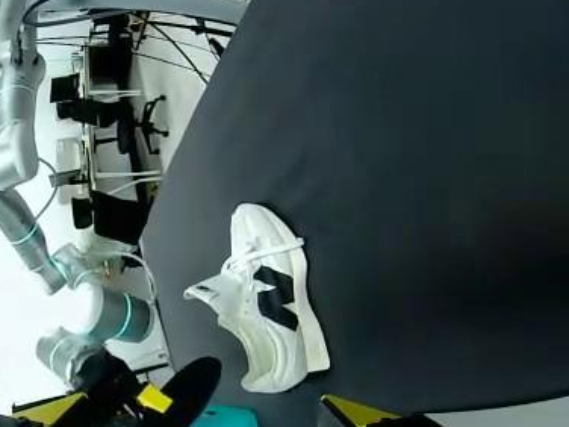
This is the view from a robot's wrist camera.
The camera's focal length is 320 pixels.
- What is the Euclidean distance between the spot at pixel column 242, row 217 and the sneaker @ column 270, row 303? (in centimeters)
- 14.4 centimeters.
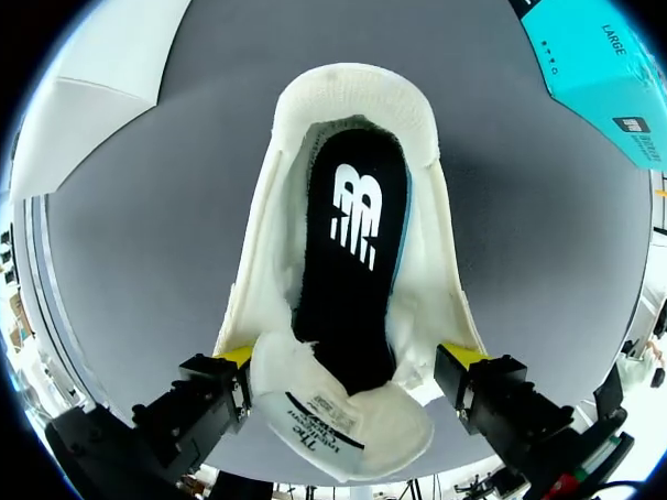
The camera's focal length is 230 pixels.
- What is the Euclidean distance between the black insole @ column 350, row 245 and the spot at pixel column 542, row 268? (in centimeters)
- 21.5 centimeters.
